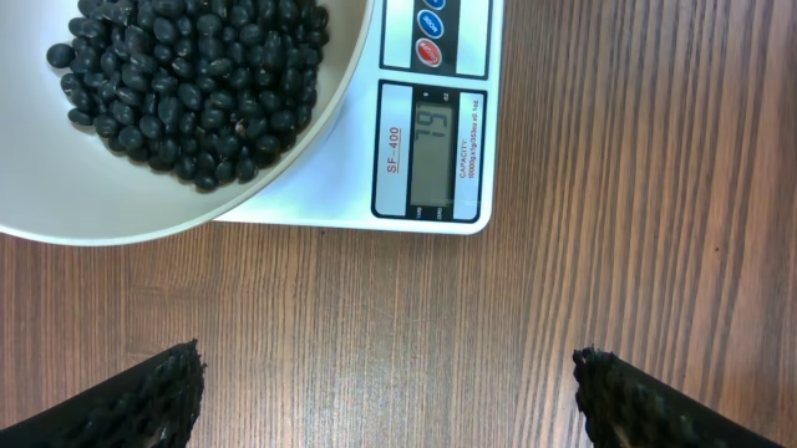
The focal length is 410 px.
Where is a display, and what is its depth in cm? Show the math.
Position in the image: (430, 194)
Endpoints: (431, 206), (433, 104)
Span in pixels = √((433 - 431)² + (206 - 104)²) = 102 px
Real span ≈ 5.1 cm
Distance from the camera = focal length · real span / span in pixels = 410 · 5.1 / 102 = 20.5 cm
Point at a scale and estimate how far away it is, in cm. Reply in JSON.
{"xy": [396, 176], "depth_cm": 20.0}
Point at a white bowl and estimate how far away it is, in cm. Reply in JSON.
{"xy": [84, 198], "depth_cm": 15.0}
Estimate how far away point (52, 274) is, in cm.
21.7
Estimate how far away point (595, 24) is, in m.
0.220
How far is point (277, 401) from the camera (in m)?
0.222
